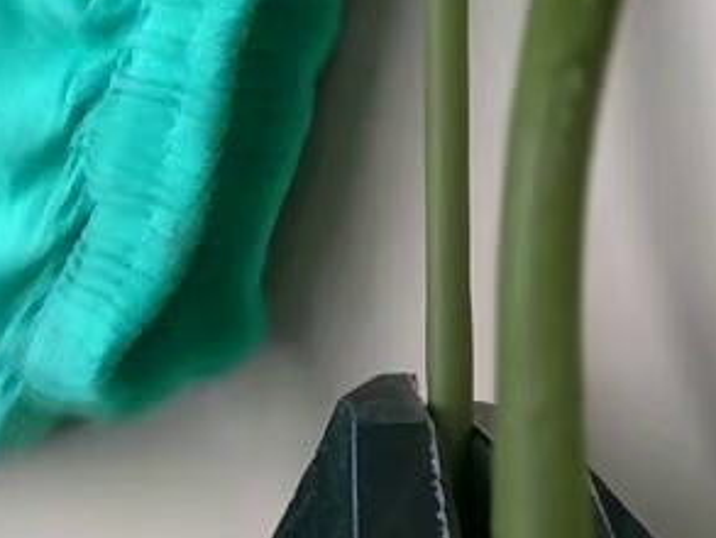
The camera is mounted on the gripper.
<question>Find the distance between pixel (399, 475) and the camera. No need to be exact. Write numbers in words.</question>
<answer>seven centimetres</answer>
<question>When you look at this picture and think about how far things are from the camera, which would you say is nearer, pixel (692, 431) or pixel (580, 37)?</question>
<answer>pixel (580, 37)</answer>
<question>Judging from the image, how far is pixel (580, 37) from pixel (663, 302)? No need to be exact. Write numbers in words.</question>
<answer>six centimetres</answer>
